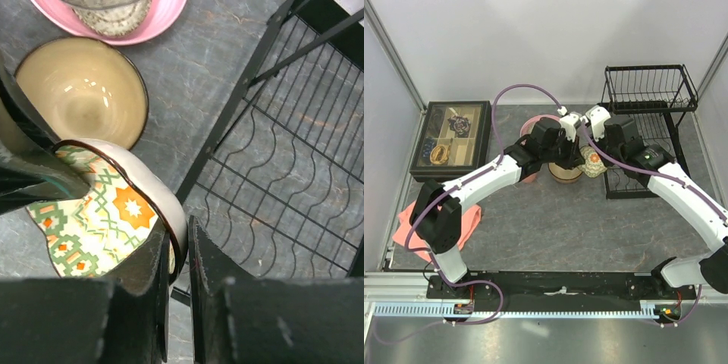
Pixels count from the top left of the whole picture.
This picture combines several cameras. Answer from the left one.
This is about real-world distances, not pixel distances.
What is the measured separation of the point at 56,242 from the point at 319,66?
1.431ft

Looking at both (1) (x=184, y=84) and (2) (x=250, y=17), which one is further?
(2) (x=250, y=17)

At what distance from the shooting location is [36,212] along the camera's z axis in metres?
0.166

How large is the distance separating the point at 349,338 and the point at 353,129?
498 millimetres

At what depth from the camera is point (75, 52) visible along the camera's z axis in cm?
29.7

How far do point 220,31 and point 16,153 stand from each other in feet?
1.228

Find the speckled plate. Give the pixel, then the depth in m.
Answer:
(113, 15), 0.351 m

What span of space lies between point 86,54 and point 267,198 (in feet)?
0.923

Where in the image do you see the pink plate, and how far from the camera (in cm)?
(163, 20), 35.8 cm

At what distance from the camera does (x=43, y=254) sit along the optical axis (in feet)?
1.095

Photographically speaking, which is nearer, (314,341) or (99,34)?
(314,341)

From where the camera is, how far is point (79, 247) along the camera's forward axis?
7.01 inches

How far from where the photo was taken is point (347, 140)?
0.447 m

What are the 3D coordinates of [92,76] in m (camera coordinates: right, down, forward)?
(-0.098, -0.115, 0.324)

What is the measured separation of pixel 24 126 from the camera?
0.127 metres

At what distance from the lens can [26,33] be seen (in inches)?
13.18

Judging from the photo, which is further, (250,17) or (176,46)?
(250,17)

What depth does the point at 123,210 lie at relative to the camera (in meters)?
0.170

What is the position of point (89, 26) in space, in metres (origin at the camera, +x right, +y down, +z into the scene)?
(-0.103, -0.175, 0.331)
